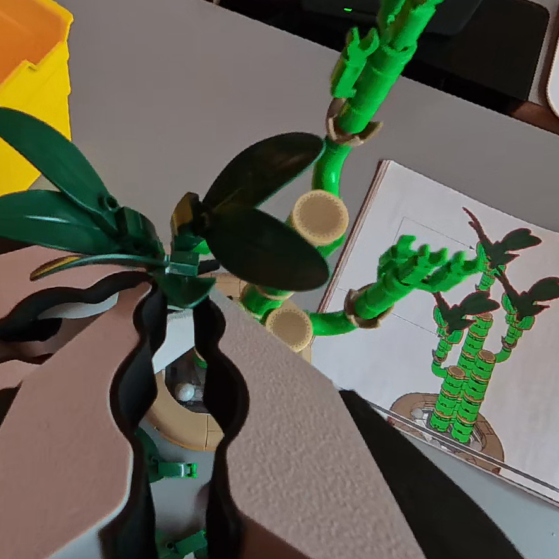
Give an estimate of the distance between the spot at (x=98, y=230) and the spot at (x=43, y=343). Use cm. Leave out the unit. 10.3
Give me the range from the camera to the spot at (x=43, y=343). Use cm. Leave out the unit. 20.1
Estimate how far from the lens the spot at (x=213, y=265) is. Use cm. Leave out the unit. 18.1
Could you check which is nearer to the camera, the spot at (x=469, y=424) or the spot at (x=530, y=231)? spot at (x=469, y=424)
